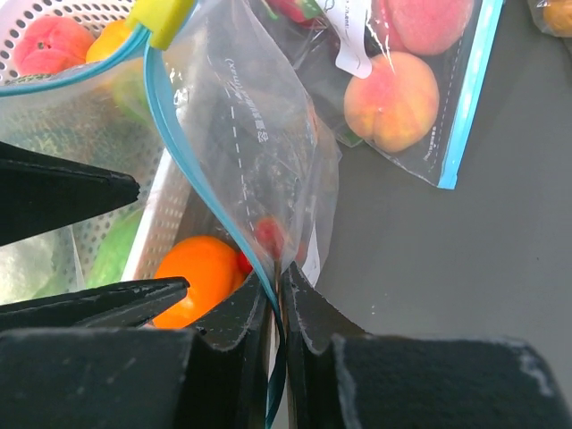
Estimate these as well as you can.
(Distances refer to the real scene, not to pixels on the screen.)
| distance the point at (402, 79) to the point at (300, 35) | 10.3 cm |
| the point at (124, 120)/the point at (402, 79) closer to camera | the point at (402, 79) |
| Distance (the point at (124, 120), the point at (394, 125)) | 22.0 cm |
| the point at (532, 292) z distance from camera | 27.3 cm |
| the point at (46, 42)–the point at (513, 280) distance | 47.0 cm |
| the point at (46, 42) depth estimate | 33.3 cm |
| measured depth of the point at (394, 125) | 26.3 cm |
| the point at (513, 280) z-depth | 27.7 cm |
